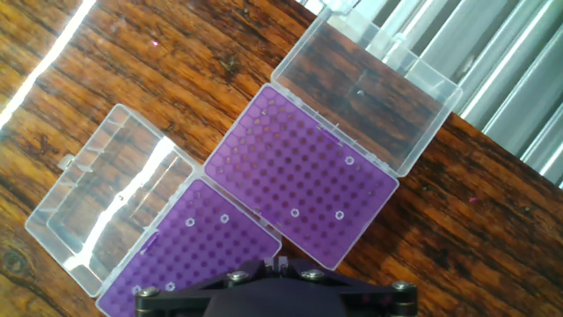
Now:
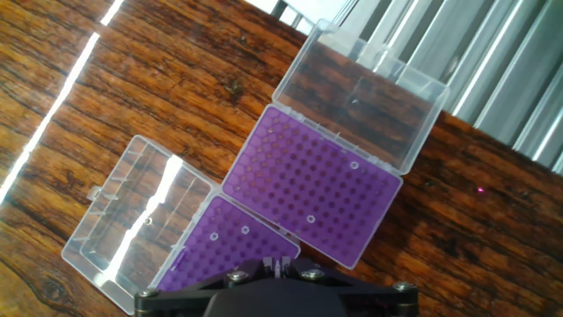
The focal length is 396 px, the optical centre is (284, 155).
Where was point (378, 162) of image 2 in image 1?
[376, 161]
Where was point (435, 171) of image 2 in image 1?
[435, 175]
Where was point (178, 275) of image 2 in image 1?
[147, 259]
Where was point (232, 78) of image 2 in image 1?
[229, 53]
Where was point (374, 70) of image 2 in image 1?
[383, 60]
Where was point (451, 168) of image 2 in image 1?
[452, 174]
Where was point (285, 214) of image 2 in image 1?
[268, 204]
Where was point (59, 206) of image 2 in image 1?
[29, 172]
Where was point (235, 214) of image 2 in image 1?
[215, 200]
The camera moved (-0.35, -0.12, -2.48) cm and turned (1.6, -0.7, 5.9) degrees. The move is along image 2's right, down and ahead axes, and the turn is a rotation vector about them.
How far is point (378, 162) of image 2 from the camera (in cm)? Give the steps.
Match in image 1: (376, 161)
Lens distortion: small
Without the rotation = (376, 161) rotated by (-1.6, 0.7, -5.9) degrees = (382, 162)
Parallax in x = 382 − 378 = 4 px, too small to triangulate
Depth by eye ≈ 31.3 cm
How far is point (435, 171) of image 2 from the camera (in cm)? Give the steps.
Match in image 1: (435, 175)
Lens distortion: small
Without the rotation = (435, 175) rotated by (-1.6, 0.7, -5.9) degrees = (443, 170)
Parallax in x = 443 − 435 = 8 px, too small to triangulate
Depth by eye ≈ 35.1 cm
